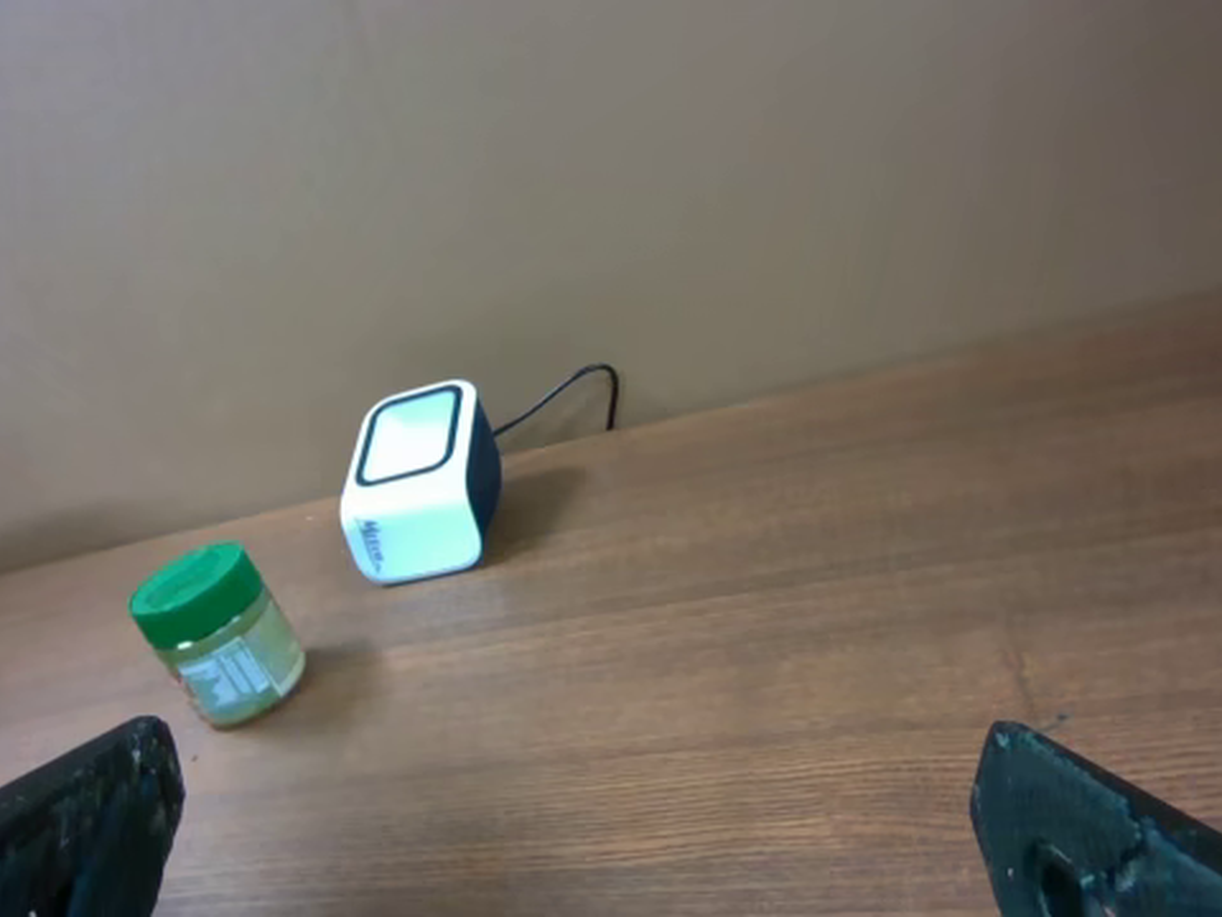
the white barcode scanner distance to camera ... 521 millimetres
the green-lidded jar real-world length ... 96 millimetres
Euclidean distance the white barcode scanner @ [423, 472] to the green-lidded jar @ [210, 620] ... 152 millimetres
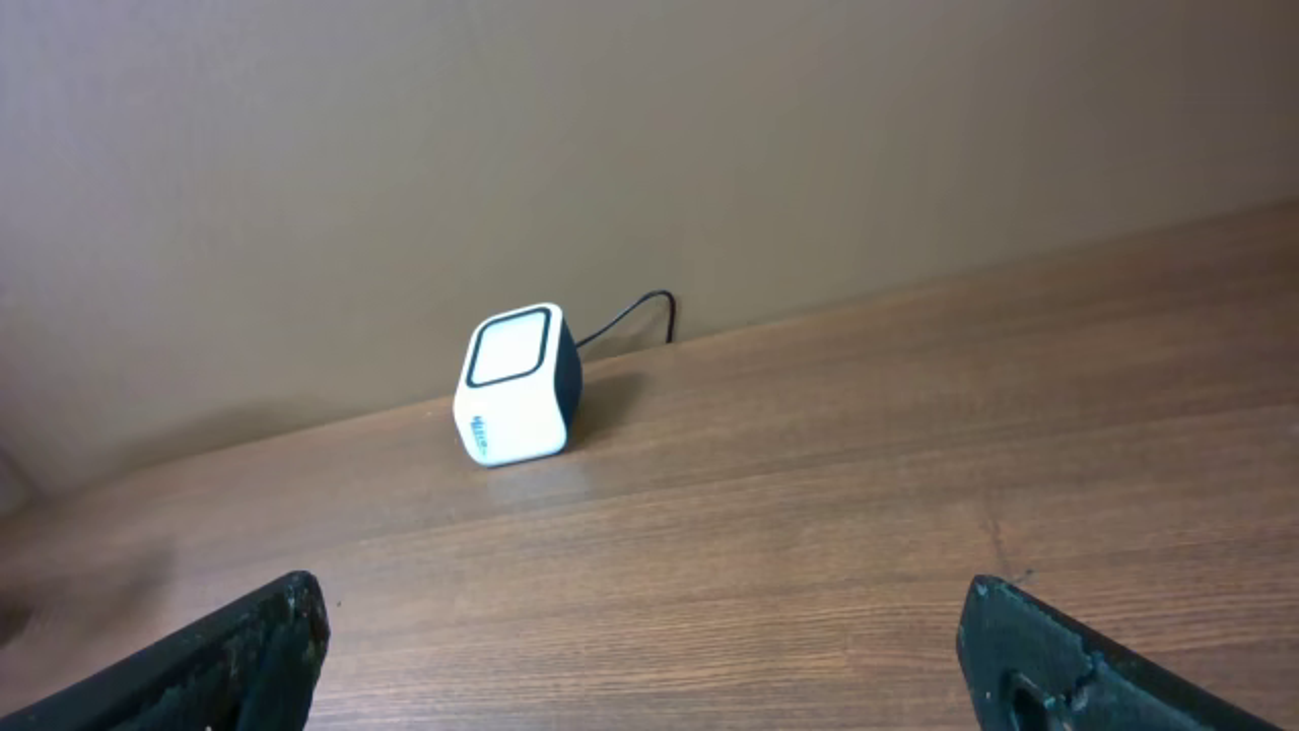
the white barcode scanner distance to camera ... 521 millimetres
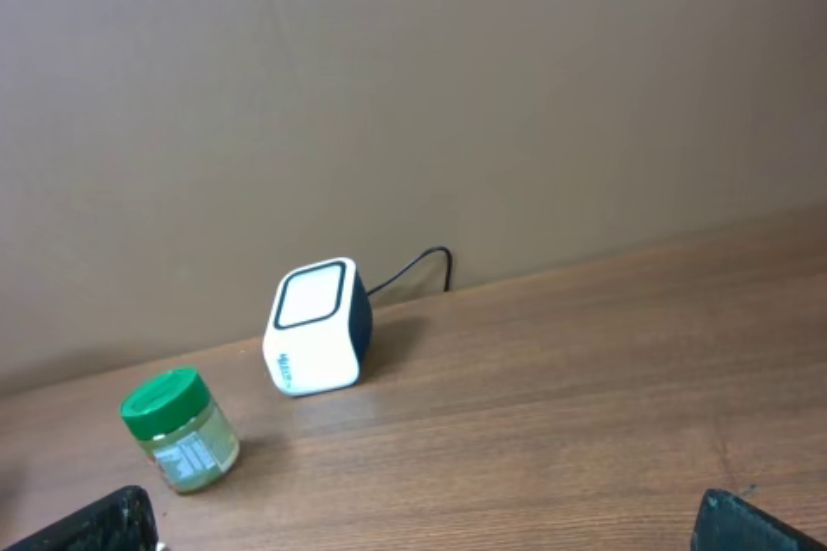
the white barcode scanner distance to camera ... 523 millimetres
